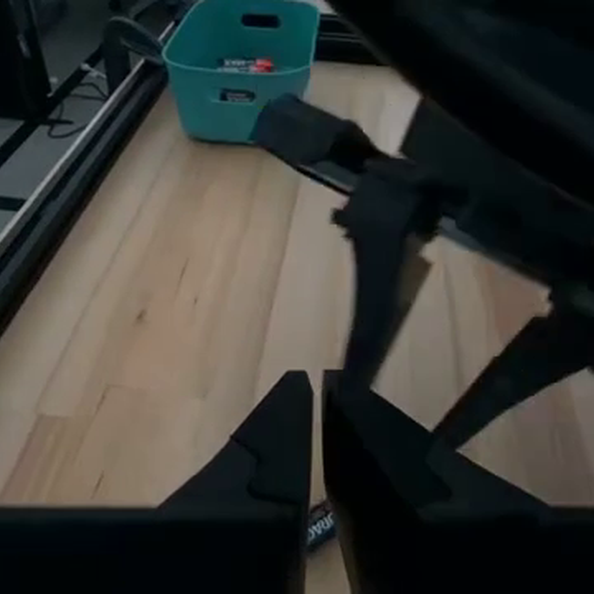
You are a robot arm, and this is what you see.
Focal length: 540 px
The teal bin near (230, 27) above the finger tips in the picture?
Yes.
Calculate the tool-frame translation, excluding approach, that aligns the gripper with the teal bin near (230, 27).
3.9 centimetres left, then 12.3 centimetres up.
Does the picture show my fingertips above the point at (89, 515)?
Yes.
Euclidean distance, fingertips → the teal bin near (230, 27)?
44.8 centimetres.
